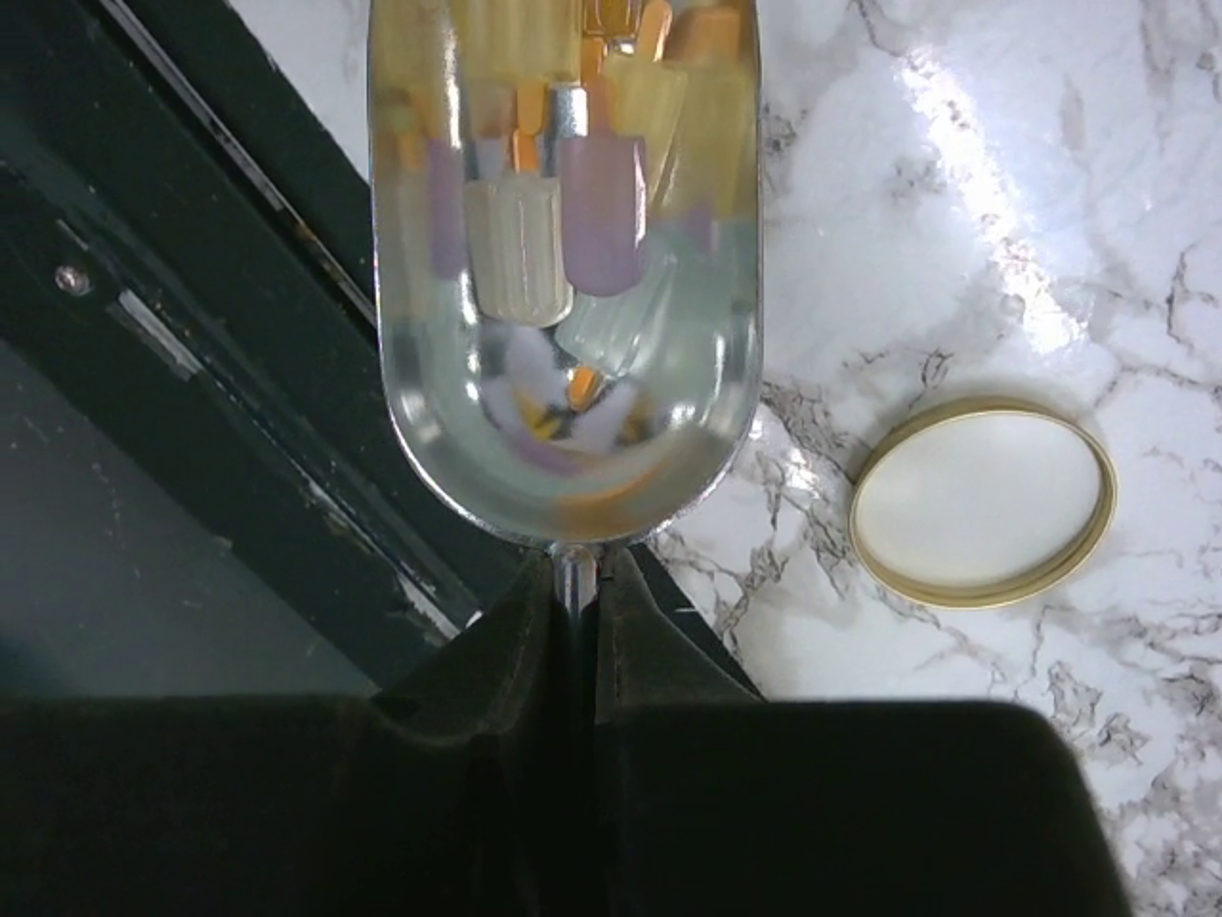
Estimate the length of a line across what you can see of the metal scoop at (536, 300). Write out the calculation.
Physical span ≈ 5.6 cm
Opposite edges: (378, 302), (758, 299)
Span in the image = √((758 - 378)² + (302 - 299)²) = 380 px
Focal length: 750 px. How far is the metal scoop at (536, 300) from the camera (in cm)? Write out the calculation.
Depth = focal length · physical span / span in the image = 750 · 5.6 / 380 = 11.1 cm
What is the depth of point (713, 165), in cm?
10.9
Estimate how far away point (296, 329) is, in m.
0.27
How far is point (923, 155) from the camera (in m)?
0.21
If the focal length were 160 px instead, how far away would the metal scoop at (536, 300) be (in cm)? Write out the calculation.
Depth = focal length · physical span / span in the image = 160 · 5.6 / 380 = 2.4 cm
